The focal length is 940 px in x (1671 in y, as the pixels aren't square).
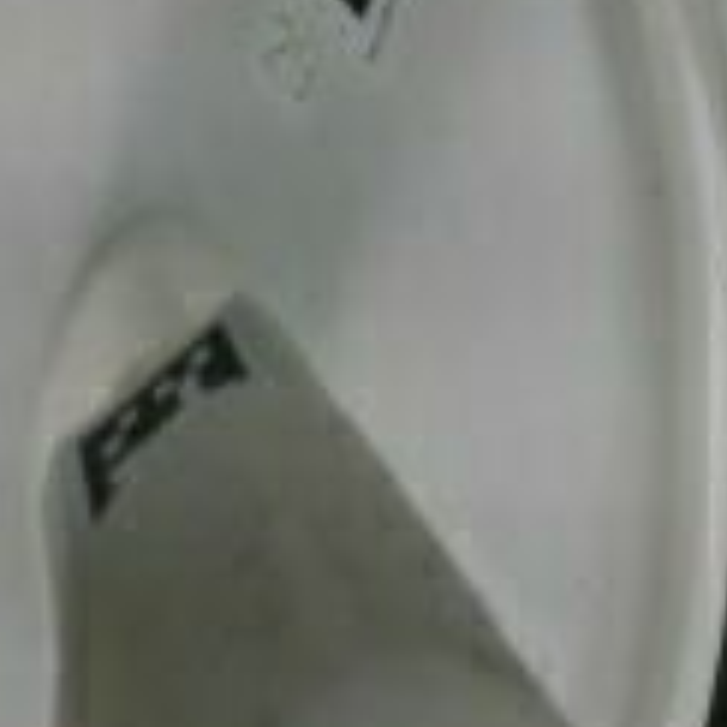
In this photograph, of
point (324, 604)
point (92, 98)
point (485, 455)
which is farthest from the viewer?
point (485, 455)

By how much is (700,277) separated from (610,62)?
27mm

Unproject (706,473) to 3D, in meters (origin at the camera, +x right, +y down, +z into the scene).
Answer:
(0.062, 0.011, 0.179)

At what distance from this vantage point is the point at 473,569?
0.588 feet

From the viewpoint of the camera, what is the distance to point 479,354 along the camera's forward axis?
0.176 m

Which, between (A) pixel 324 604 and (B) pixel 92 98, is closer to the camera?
(A) pixel 324 604

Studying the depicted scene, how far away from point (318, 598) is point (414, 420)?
104 mm

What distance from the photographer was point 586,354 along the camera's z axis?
0.180m

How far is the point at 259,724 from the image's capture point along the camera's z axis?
65 millimetres

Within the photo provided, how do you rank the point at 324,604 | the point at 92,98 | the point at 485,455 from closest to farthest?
the point at 324,604, the point at 92,98, the point at 485,455

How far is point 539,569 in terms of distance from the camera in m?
0.182

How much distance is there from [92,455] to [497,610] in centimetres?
9.3

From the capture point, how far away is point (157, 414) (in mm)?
107

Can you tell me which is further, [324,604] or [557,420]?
[557,420]

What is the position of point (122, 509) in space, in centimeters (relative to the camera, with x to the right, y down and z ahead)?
(-2.5, 0.9, 9.6)

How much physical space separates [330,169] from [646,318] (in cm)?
6.2

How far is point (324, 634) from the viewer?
0.223 ft

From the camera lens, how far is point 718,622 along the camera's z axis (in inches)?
7.03

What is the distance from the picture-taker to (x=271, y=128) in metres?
0.164

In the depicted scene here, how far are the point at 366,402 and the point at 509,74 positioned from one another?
4.2 centimetres

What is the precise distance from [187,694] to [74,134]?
0.324 ft

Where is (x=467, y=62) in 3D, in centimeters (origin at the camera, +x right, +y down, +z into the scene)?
(1.9, -3.0, 17.0)

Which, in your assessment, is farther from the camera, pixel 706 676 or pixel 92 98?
pixel 706 676
